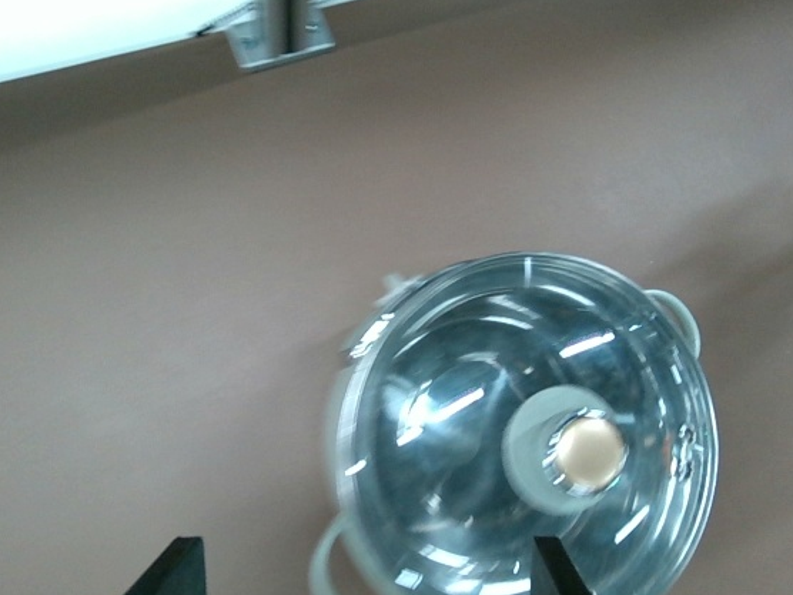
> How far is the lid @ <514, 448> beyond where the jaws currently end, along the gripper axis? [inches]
5.6
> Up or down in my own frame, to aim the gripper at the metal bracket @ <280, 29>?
up
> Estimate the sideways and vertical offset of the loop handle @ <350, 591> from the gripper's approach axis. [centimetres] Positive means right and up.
-3.3, -16.1
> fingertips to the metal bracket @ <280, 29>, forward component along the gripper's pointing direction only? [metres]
0.315
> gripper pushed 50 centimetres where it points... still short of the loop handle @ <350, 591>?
no
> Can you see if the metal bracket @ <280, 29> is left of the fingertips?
yes
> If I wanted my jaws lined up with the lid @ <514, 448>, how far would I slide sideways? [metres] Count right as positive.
0.071
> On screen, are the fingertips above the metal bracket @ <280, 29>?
no
